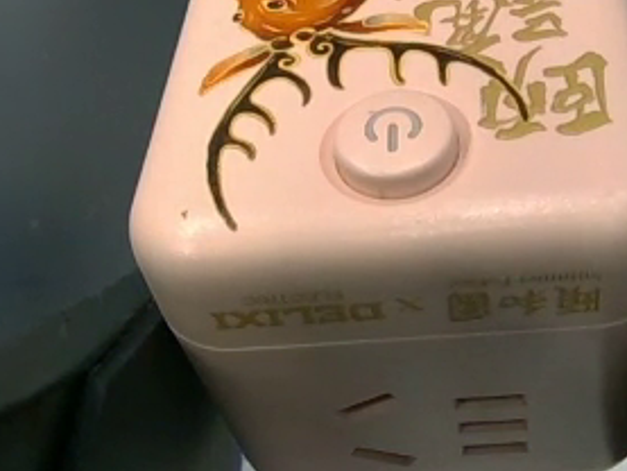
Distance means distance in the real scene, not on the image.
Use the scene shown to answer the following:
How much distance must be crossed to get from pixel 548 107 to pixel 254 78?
0.03 meters

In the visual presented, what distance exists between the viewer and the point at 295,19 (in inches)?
4.08

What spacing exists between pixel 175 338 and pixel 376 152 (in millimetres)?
37

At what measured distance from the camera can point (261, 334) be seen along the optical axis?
9.4 centimetres

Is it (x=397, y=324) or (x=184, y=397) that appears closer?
(x=397, y=324)

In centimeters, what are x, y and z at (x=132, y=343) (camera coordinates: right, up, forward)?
(-1.8, -1.1, 9.8)

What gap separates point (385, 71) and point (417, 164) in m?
0.02

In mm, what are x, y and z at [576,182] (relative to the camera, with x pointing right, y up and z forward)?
(25, 5, 81)

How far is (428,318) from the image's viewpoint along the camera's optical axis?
9.0 cm

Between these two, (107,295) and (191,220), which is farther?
(107,295)

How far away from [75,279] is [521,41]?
0.46 meters

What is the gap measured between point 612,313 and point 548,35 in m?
0.03

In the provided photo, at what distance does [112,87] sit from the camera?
0.57 meters

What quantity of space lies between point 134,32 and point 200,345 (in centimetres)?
50.6

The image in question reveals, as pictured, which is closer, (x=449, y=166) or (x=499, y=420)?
(x=449, y=166)

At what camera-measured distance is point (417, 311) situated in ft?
0.29

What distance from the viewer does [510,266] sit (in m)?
0.08

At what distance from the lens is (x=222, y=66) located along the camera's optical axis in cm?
10.0

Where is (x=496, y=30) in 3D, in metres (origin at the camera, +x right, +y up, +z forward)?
(0.020, 0.023, 0.096)

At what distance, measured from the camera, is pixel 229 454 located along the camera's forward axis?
0.444 feet

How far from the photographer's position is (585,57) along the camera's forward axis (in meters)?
0.09
